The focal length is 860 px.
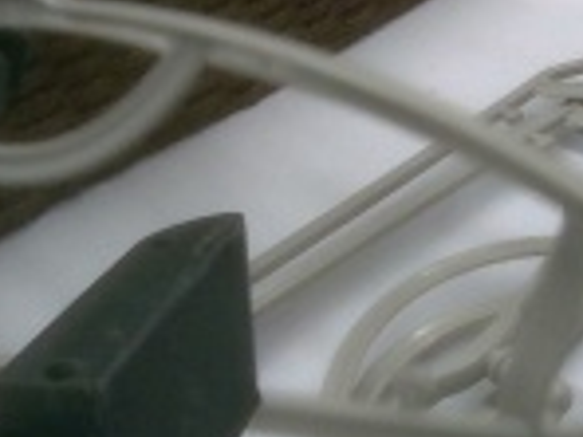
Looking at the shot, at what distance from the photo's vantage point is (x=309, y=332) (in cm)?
33.2

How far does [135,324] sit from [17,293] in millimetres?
332

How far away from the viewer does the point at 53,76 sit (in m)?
0.410

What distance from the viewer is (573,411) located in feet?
0.889

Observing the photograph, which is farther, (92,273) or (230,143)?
(230,143)

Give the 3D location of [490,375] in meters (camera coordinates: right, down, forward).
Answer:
(0.066, 0.052, 0.277)

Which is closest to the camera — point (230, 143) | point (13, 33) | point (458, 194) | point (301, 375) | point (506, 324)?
point (13, 33)

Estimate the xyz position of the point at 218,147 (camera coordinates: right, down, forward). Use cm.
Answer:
(-3.4, -3.6, 44.5)

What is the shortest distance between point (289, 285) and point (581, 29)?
232mm

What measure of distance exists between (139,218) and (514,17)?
23.4cm

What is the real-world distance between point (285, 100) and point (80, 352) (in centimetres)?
39.5

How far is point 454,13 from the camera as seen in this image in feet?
1.620

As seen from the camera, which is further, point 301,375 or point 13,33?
point 301,375

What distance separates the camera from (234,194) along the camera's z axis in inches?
16.17

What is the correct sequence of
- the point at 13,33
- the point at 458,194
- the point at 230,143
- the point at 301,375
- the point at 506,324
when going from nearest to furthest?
the point at 13,33 → the point at 506,324 → the point at 301,375 → the point at 458,194 → the point at 230,143

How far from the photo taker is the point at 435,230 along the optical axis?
1.166ft

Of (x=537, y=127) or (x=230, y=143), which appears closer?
(x=537, y=127)

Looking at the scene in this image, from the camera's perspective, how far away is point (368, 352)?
1.035ft

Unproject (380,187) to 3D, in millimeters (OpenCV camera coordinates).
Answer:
(38, -13, 362)

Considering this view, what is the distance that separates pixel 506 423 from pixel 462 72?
23.0 cm

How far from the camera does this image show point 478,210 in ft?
1.178

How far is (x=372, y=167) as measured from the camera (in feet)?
1.322

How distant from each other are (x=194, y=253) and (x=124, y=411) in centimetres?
2.1
